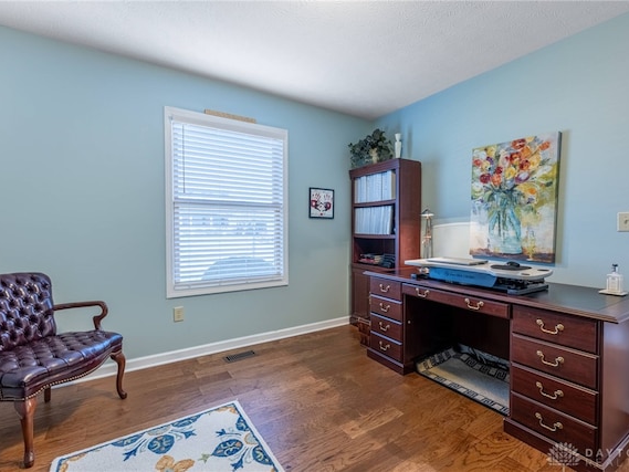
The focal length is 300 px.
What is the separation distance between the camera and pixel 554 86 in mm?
2134

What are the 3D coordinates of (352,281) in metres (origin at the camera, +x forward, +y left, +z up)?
(3.59, -0.45, -0.54)

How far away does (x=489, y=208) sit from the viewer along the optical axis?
8.16ft

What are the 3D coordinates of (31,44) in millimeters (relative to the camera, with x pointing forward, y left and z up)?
(2079, 1951, 1320)

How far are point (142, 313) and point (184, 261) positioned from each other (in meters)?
0.52

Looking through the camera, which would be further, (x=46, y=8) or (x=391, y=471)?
(x=46, y=8)

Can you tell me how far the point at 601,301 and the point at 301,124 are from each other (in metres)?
2.79

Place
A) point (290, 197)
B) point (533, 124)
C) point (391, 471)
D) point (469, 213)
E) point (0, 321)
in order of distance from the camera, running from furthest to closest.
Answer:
point (290, 197) > point (469, 213) > point (533, 124) > point (0, 321) > point (391, 471)

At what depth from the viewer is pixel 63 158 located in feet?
7.14

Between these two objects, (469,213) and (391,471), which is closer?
(391,471)

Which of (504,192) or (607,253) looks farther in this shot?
(504,192)

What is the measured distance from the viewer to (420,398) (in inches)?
79.5

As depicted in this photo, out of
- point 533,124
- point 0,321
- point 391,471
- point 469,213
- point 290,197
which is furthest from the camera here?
point 290,197

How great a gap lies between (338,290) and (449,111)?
7.19 feet

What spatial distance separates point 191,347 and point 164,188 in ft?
4.63

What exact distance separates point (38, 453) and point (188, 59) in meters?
2.67

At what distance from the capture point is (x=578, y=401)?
1.40 meters

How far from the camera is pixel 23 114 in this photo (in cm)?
207

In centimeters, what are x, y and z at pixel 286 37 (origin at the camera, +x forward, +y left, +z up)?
(207, 19, 137)

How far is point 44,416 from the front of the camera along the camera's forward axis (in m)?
1.84

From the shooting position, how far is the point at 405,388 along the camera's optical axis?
2.14 m

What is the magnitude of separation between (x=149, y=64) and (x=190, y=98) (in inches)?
14.7

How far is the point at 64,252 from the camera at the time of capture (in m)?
2.19
